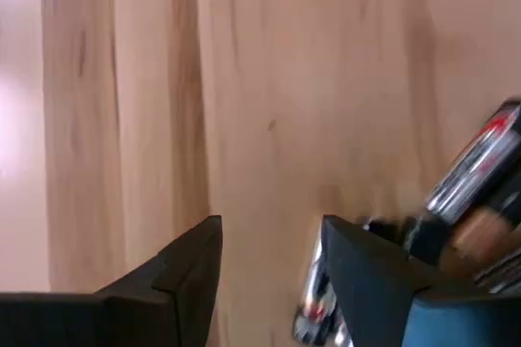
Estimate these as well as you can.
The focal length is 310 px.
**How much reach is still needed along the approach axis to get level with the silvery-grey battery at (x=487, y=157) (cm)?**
1.0 cm.

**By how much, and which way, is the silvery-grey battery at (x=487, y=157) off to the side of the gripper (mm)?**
Right: 75 mm.

